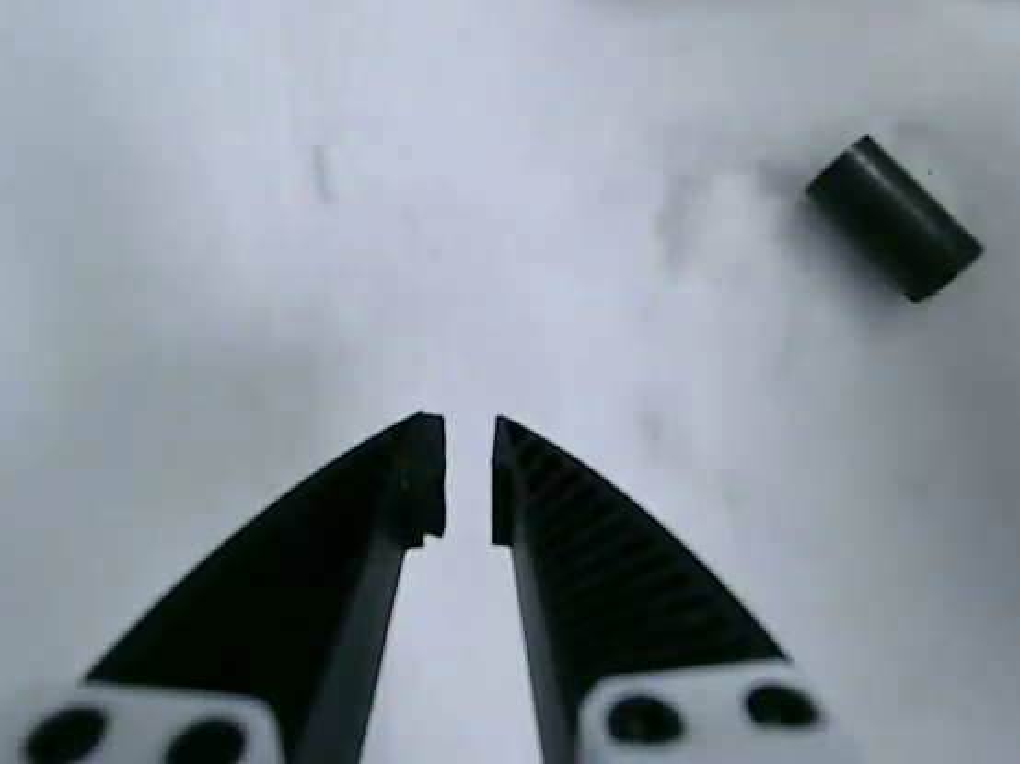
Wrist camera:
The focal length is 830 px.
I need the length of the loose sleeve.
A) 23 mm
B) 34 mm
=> B)
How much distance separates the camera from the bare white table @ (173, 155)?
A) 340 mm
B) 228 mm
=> B)
